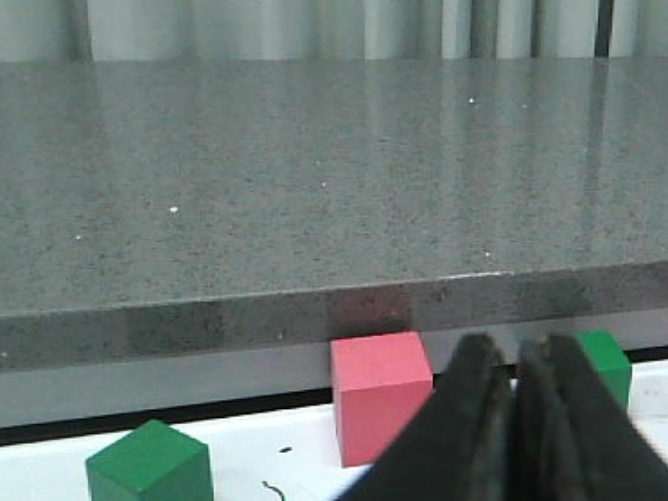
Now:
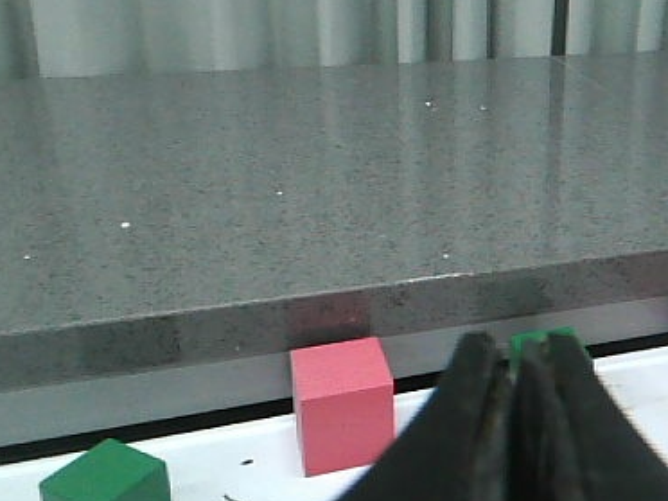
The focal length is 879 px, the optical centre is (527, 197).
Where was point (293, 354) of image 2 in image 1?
[334, 345]
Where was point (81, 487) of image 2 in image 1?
[125, 466]
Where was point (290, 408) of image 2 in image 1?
[329, 398]
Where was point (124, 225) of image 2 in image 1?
[172, 210]
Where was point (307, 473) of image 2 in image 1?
[345, 463]
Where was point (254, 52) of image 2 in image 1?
[300, 43]
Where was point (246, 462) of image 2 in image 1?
[285, 449]
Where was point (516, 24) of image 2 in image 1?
[560, 23]
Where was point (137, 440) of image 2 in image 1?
[181, 422]
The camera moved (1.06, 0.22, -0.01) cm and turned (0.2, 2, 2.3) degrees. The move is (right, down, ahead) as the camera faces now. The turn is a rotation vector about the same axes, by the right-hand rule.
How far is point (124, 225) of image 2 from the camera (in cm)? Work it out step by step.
Same point in image 1: (172, 210)
Lens distortion: small
Without the rotation = (172, 210) rotated by (-0.2, -2, -2.3) degrees = (137, 228)
Parallax in x = 137 − 124 = 13 px
Pixels from centre = 137 − 527 = -390 px
Depth = (focal length × move right − pixels from centre × move ahead) / parallax = (879 × 1.06 − (-390) × (-0.01)) / 13 = (931.74 − 3.9) / 13 = 927.84 / 13 = 71.4 cm
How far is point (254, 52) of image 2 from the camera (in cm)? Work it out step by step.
Same point in image 1: (300, 43)
Lens distortion: small
Without the rotation = (300, 43) rotated by (-0.2, -2, -2.3) degrees = (261, 55)
Parallax in x = 261 − 254 = 7 px, too small to triangulate
Estimated depth ≈ 116.9 cm
